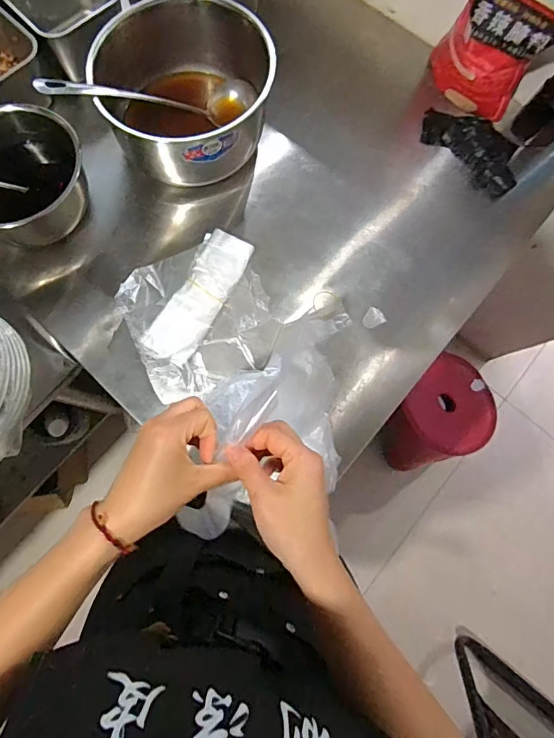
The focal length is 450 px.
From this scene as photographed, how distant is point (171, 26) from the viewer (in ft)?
1.861

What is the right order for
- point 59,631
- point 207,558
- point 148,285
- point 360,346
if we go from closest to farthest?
point 59,631
point 207,558
point 148,285
point 360,346

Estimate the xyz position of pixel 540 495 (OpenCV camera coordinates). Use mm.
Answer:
(839, 387, 1646)

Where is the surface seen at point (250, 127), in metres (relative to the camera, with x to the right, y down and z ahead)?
(-0.040, -0.364, 0.627)

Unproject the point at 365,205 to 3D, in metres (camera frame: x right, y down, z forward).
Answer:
(0.139, -0.266, 0.710)

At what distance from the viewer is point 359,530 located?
152.6cm

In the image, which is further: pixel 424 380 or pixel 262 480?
pixel 424 380

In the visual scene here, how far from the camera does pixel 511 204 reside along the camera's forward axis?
2.888ft

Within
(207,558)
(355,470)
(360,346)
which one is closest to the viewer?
(207,558)

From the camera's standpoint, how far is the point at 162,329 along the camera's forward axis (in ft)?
2.025

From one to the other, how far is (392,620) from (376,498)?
1.136ft

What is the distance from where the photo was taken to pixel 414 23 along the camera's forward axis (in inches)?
32.51

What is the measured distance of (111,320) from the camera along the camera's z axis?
0.630 m

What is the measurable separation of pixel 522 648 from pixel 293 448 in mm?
1591

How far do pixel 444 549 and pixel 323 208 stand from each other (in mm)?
1274

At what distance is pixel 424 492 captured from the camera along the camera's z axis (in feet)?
5.183

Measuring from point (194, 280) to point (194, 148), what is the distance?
0.602 ft

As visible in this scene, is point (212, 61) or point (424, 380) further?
point (424, 380)

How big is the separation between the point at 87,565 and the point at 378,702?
0.755 feet

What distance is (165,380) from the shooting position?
60.0 cm

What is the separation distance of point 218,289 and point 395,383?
0.937ft

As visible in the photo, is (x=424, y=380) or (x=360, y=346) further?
(x=424, y=380)

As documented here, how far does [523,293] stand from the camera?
1.397 m
